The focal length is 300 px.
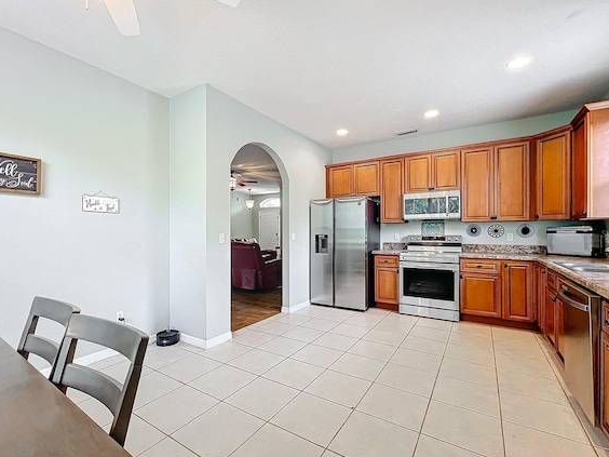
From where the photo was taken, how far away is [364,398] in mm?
2152

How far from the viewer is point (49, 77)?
243 centimetres

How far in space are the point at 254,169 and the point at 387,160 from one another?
3110mm

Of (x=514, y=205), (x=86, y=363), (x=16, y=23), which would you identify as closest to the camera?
(x=16, y=23)

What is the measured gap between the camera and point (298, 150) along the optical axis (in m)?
4.61

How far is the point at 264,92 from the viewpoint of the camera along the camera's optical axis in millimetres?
3251

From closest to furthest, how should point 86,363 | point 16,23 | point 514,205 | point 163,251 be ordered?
point 16,23
point 86,363
point 163,251
point 514,205

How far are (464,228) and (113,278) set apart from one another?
4547 mm

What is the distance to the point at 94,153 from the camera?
270cm

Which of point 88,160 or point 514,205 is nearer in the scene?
point 88,160

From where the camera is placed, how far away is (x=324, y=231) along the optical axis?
473 centimetres

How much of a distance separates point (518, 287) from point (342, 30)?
3433 millimetres

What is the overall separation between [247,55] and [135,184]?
1.66 metres

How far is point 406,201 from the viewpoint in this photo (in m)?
4.56

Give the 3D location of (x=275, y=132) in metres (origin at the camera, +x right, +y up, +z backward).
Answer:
(-0.40, 1.31, -4.11)

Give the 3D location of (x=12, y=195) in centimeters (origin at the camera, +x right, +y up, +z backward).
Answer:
(-223, 25, -222)

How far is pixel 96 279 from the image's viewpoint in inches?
106

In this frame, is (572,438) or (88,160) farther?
(88,160)

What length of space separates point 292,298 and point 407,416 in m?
2.60

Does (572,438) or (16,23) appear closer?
(572,438)

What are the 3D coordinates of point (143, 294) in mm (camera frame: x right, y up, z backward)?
(-1682, -686, -3054)

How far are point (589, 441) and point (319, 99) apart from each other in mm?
3497

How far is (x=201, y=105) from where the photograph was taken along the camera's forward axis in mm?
3084
